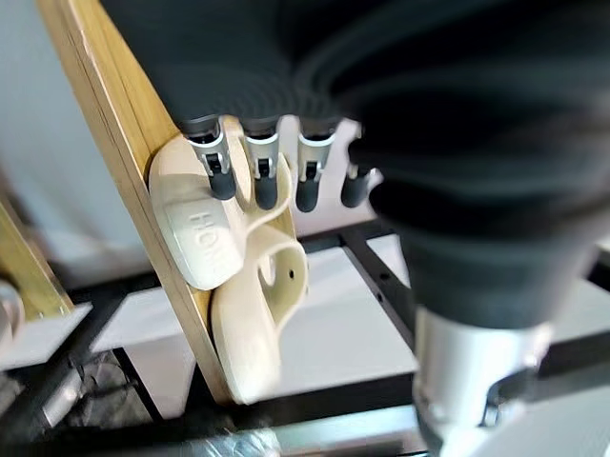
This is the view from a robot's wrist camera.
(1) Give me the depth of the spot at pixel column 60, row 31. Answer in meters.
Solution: 0.113 meters.
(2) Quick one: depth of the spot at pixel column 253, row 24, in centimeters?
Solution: 5.2 centimeters.
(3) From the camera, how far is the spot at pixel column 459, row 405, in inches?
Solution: 3.4 inches.
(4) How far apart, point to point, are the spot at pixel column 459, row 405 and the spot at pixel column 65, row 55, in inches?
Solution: 7.4 inches.
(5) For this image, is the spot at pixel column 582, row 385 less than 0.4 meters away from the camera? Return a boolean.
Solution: True
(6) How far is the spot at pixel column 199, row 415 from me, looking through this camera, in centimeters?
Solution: 18.8 centimeters.
